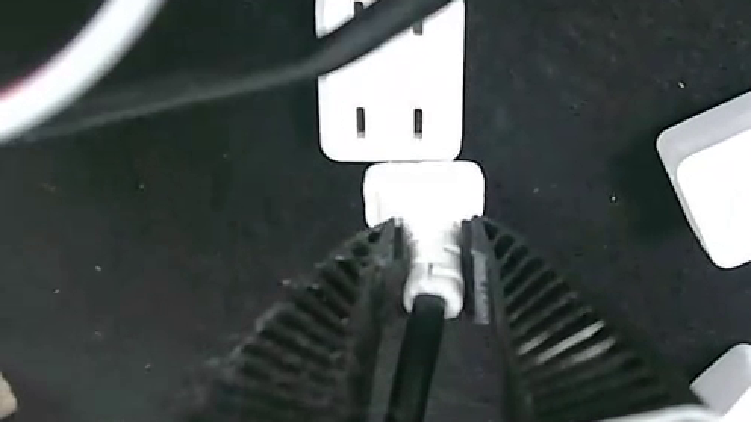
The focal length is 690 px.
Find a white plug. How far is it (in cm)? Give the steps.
Pixel: (424, 197)
Edge pixels: (423, 164), (423, 294)
Size in pixels = 294 − 164 = 130 px
Actual size ≈ 2.5 cm
Distance from the camera = focal length × actual size ÷ size in pixels = 690 × 2.5 ÷ 130 = 13.3 cm
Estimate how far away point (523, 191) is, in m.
0.170
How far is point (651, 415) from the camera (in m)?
0.078
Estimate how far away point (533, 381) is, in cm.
8.6
